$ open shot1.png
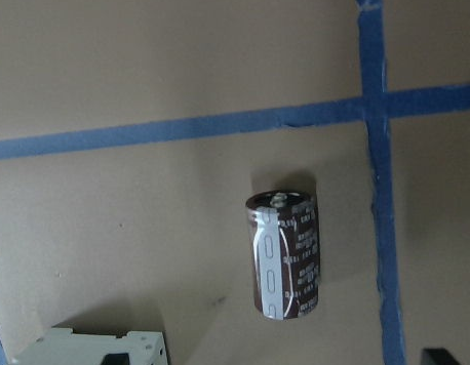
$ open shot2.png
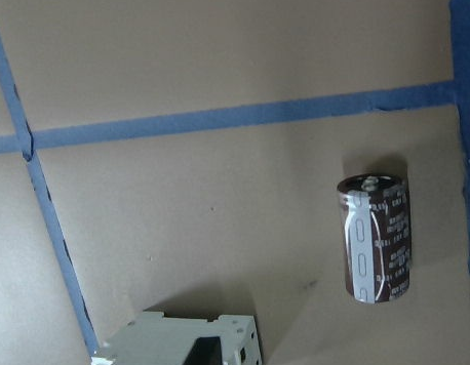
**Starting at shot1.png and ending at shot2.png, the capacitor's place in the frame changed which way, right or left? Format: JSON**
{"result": "right"}

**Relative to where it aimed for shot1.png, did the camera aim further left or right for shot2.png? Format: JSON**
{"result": "left"}

